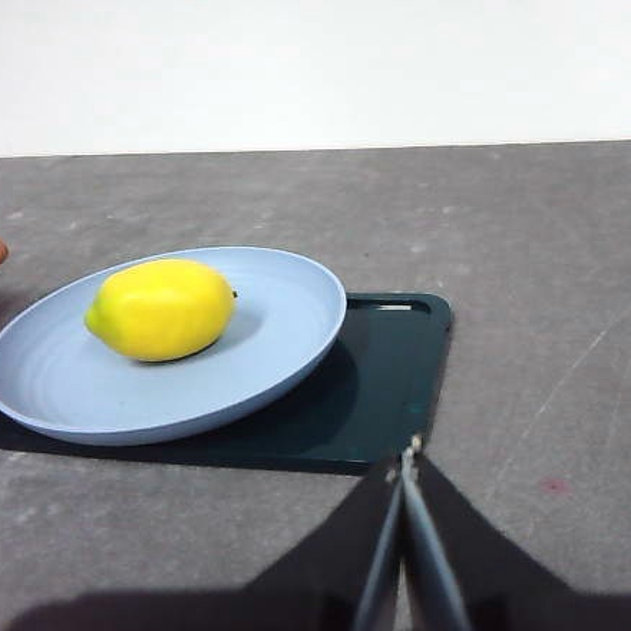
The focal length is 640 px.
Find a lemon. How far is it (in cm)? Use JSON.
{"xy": [164, 309], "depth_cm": 34.2}
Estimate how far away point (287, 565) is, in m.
0.09
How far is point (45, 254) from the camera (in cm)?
54.7
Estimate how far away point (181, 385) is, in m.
0.35
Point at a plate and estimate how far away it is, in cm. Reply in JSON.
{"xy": [49, 373], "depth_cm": 36.4}
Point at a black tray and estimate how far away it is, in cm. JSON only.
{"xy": [367, 397], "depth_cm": 34.2}
